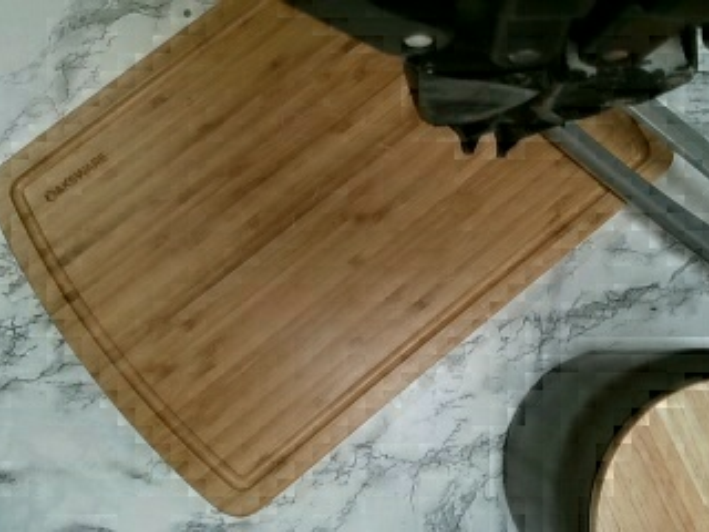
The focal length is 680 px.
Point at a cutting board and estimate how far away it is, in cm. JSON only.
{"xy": [309, 256], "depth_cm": 47.0}
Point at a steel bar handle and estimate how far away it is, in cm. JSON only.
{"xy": [685, 209], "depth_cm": 46.2}
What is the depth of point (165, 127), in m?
0.486
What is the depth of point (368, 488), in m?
0.466
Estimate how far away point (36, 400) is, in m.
0.465
